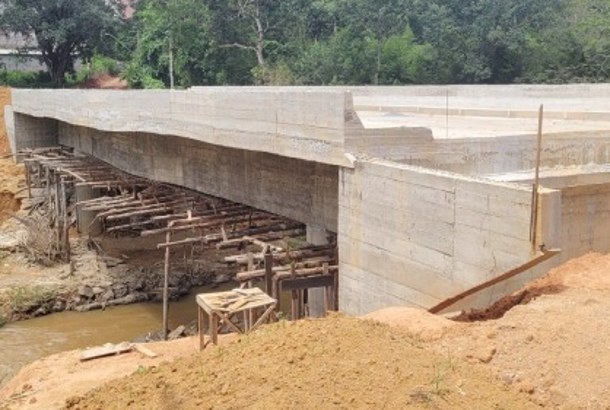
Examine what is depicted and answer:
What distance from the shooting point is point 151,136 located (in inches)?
783

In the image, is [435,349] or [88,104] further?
[88,104]

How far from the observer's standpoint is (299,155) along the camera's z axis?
38.7ft

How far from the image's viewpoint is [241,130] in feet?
43.6

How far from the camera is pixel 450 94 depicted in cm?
2326

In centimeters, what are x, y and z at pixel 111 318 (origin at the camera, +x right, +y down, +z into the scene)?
(-493, 291, 1922)

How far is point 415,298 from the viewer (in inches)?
403

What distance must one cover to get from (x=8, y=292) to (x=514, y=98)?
14.5m

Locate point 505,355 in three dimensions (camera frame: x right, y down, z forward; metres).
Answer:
(1.89, 1.41, 6.98)

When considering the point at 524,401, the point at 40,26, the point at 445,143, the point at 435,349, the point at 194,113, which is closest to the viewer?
the point at 524,401

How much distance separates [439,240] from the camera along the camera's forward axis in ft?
31.9

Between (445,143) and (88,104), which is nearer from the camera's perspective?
(445,143)

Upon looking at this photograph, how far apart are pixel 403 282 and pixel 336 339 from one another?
133 inches

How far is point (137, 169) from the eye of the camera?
69.6ft

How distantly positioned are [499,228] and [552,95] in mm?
12587

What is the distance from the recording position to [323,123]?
1128cm

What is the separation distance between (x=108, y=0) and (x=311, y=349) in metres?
43.8

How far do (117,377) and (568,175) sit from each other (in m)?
6.67

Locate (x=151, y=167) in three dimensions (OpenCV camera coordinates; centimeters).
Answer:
(-415, -102, 2035)

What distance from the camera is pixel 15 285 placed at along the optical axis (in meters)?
20.3

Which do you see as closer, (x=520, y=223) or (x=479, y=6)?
(x=520, y=223)

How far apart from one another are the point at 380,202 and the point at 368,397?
16.1ft

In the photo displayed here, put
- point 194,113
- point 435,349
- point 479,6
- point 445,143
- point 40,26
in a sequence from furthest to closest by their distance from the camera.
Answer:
point 40,26
point 479,6
point 194,113
point 445,143
point 435,349
